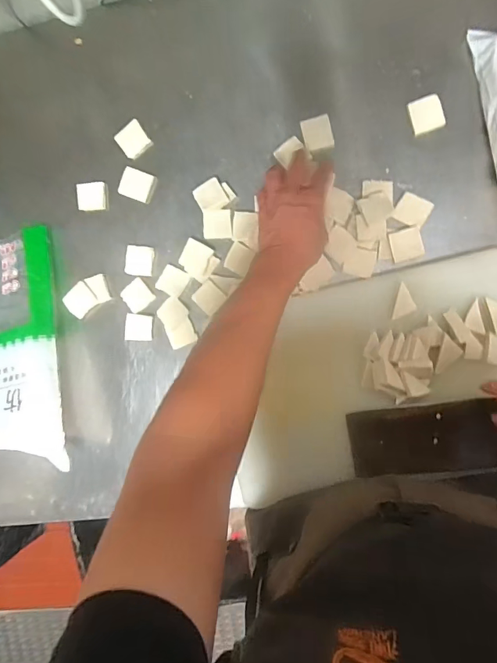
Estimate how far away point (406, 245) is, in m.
0.589
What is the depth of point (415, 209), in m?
0.590
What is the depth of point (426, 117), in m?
0.578
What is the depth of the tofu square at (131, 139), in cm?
64.7
